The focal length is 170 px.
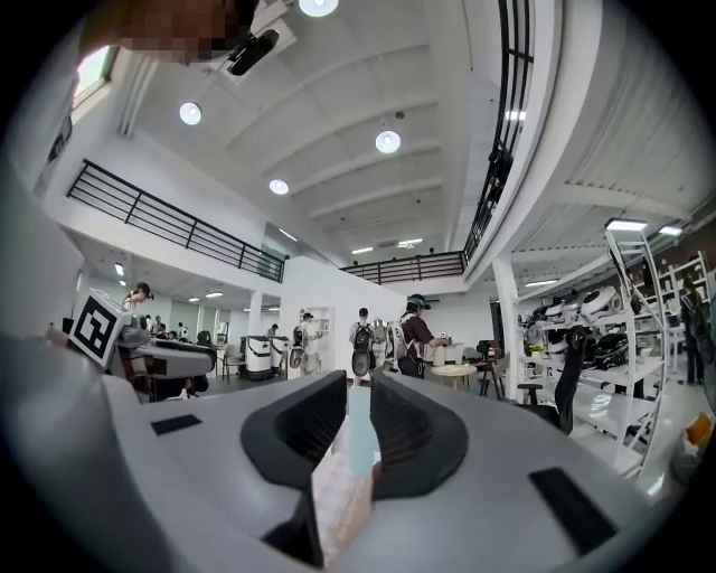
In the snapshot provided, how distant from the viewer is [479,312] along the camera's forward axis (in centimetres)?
517.7

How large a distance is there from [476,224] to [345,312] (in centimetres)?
396.3

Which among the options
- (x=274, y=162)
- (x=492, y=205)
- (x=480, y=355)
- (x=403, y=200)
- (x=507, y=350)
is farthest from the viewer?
(x=403, y=200)

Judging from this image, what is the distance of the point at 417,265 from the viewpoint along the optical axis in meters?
5.481

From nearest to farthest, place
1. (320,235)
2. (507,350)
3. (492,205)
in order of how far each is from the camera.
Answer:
1. (507,350)
2. (492,205)
3. (320,235)

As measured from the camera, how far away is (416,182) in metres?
5.280

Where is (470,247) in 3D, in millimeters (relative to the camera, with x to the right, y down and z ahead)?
(3273, -1196, 4358)

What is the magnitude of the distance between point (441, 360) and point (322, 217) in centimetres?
731.6

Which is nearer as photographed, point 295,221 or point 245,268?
point 245,268

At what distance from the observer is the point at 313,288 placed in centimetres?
469.7

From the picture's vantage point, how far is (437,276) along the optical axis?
5.147m

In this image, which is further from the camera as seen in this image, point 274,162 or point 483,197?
point 274,162

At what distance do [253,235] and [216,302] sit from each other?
495.7 cm

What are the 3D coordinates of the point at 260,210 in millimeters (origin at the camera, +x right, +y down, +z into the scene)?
(-3337, -2634, 4956)

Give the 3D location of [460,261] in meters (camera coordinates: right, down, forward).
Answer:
(3.319, -0.894, 5.000)

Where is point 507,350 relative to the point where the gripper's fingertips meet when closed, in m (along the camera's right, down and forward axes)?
(2.387, 0.944, 1.990)

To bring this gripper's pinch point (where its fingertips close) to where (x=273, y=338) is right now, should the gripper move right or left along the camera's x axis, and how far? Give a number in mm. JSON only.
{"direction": "left", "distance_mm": 2304}

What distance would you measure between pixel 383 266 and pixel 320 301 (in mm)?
2658

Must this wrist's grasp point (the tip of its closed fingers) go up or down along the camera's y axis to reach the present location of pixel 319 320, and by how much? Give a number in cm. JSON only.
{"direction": "down", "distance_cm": 77.0}

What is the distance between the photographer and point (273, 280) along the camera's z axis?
5.351 metres

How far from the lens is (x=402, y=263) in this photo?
573.5 cm

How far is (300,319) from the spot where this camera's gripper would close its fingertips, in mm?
4860

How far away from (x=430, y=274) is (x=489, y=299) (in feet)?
8.217

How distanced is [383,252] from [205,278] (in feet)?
26.189

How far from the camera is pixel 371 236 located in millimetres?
8337

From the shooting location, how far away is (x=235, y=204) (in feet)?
13.892

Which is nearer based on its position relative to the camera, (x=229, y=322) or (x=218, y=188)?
(x=218, y=188)
